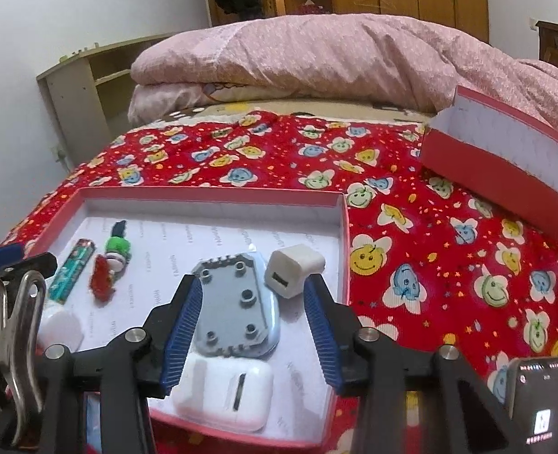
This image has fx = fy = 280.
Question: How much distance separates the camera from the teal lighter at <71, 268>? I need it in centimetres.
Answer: 20.5 cm

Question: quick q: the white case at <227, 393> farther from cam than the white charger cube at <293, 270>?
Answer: No

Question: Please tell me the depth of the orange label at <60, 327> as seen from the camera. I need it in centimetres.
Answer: 14.6 cm

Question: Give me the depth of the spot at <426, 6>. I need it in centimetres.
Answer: 172.3 cm

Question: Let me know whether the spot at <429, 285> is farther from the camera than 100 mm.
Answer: Yes

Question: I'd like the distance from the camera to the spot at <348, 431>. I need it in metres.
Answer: 0.127 m

